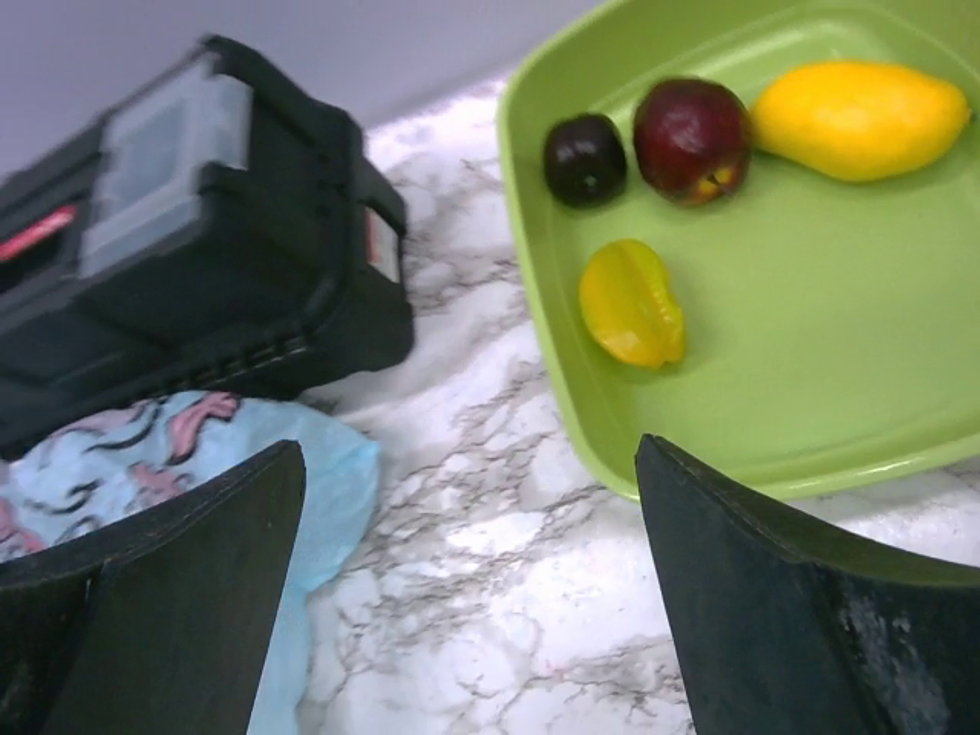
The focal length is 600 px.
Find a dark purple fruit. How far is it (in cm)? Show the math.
Position in the image: (585, 158)
Edge pixels: (570, 118), (596, 206)
Span in the image = sqrt((596 - 570)**2 + (206 - 118)**2) = 92 px
Physical span ~ 6.5 cm
Distance = focal length * physical span / span in the image = 600 * 6.5 / 92 = 42.4 cm
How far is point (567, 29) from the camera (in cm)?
43.2
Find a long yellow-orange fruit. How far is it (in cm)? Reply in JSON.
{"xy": [858, 118], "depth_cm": 34.0}
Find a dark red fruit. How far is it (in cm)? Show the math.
Position in the image: (692, 138)
Edge pixels: (692, 78), (692, 204)
Span in the image = 204 - 78 = 126 px
Physical span ~ 7.8 cm
Distance = focal length * physical span / span in the image = 600 * 7.8 / 126 = 37.1 cm
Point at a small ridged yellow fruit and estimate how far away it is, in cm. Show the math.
Position in the image: (633, 302)
Edge pixels: (587, 325), (671, 292)
Span in the image = sqrt((671 - 587)**2 + (325 - 292)**2) = 90 px
Physical span ~ 5.5 cm
Distance = focal length * physical span / span in the image = 600 * 5.5 / 90 = 36.7 cm
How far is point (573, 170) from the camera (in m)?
0.426
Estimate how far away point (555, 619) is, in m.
0.381
